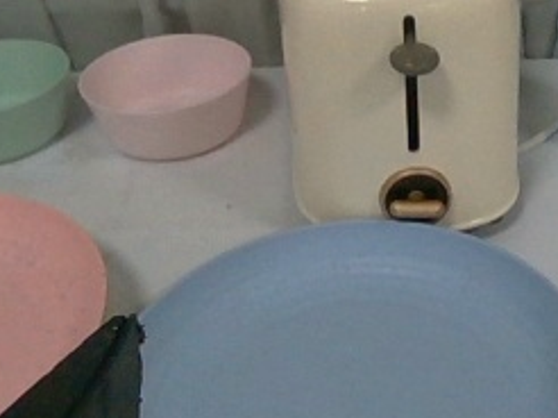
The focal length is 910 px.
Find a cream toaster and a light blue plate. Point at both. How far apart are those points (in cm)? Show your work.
Cream toaster: pixel (402, 44), depth ≈ 45.9 cm
Light blue plate: pixel (377, 396), depth ≈ 43.0 cm
Difference across the image ≈ 17.0 cm
Depth difference = 45.9 − 43.0 = 2.9 cm
Straight-line distance = √(difference across the image² + depth difference²) = √(17.0² + 2.9²) = 17.2 cm
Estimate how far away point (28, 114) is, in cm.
62.2
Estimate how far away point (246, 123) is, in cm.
66.4
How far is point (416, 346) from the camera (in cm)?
45.7
